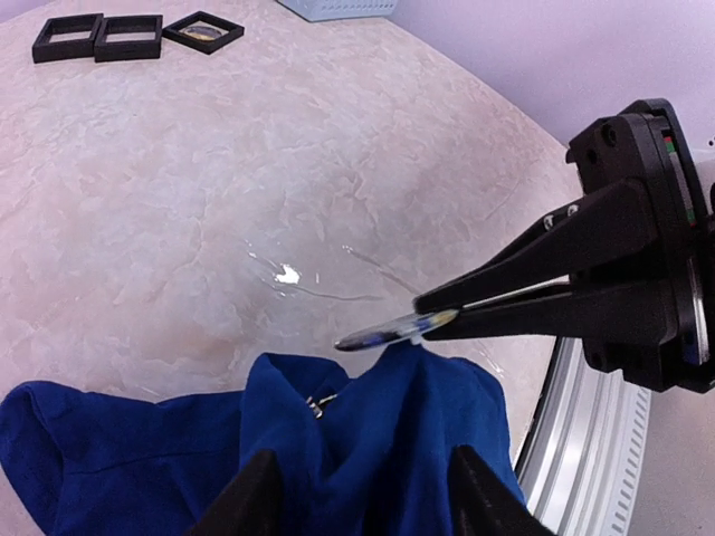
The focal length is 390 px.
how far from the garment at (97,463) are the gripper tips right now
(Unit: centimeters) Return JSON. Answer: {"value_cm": 13.7}
